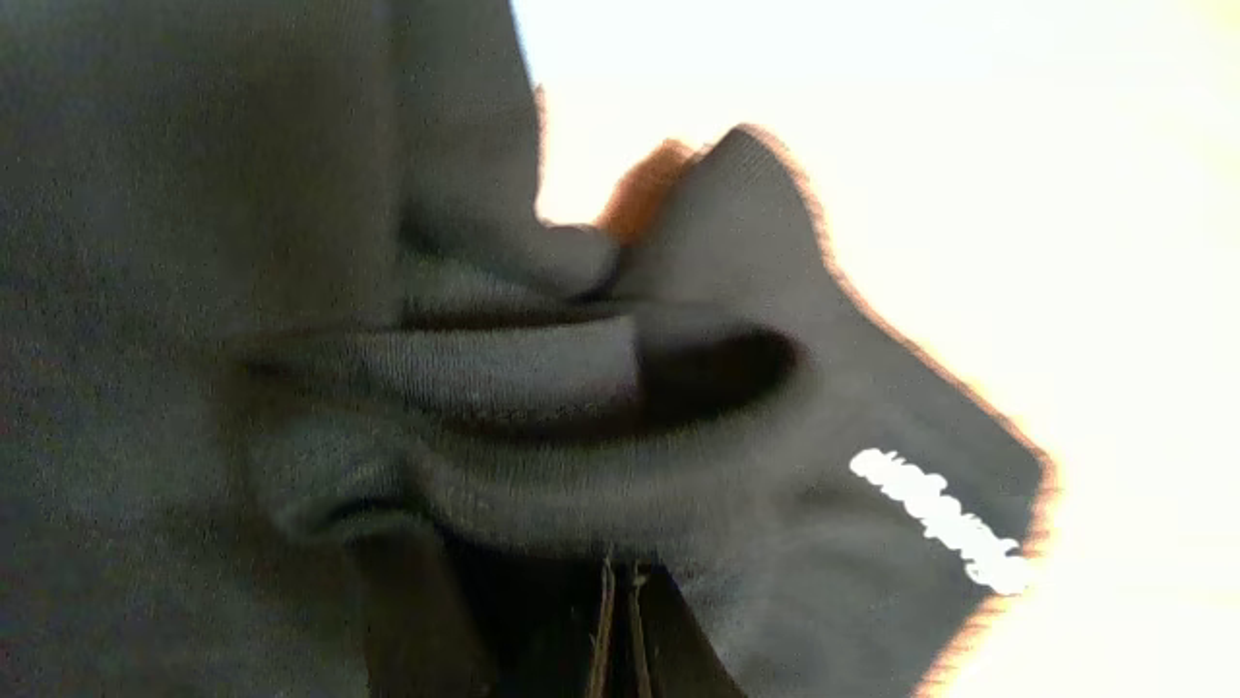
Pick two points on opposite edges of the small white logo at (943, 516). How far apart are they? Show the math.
Actual size ≈ 1.5 cm
Edges: (928, 535), (958, 500)
Size in the image = √((958 - 928)² + (535 - 500)²) = 46 px
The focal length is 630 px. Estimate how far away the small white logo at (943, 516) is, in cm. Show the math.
Depth = focal length × actual size / size in the image = 630 × 1.5 / 46 = 20.5 cm
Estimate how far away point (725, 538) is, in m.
0.138
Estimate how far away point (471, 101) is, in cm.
13.9
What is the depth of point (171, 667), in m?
0.138
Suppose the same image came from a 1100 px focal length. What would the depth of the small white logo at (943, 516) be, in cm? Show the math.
Depth = focal length × actual size / size in the image = 1100 × 1.5 / 46 = 35.9 cm
